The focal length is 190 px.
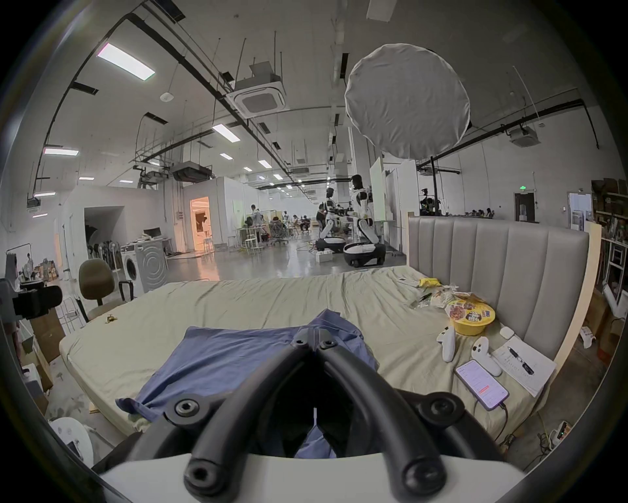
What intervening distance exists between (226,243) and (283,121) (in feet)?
17.743

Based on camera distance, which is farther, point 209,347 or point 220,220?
point 220,220

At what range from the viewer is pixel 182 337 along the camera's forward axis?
540mm

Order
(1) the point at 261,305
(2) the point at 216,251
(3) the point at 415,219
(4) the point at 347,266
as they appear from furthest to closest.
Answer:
1. (2) the point at 216,251
2. (4) the point at 347,266
3. (3) the point at 415,219
4. (1) the point at 261,305

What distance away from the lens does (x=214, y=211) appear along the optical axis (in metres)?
6.760

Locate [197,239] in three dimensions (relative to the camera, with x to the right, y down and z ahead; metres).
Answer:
(-4.892, -0.519, 6.749)

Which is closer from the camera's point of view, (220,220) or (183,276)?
(183,276)

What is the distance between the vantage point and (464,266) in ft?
2.044

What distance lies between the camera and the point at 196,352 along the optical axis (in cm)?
47.1

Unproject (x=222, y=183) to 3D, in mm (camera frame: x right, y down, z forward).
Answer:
(-3716, -2767, 6642)

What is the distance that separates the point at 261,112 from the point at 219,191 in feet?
14.933

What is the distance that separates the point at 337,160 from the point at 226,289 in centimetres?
732.3

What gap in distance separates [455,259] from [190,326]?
115.3 cm

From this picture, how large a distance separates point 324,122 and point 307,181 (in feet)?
8.584

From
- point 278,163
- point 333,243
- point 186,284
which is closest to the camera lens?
point 186,284

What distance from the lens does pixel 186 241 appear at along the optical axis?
6709 millimetres

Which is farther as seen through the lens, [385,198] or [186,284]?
[385,198]

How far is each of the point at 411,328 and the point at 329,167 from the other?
25.565 ft

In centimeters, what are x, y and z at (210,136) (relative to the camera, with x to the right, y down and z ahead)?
(-410.6, -455.5, 569.6)

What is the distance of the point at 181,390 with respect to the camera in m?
0.304

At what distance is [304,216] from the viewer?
7475 millimetres

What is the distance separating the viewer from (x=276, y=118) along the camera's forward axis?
593.2 cm

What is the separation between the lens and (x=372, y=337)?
536 millimetres
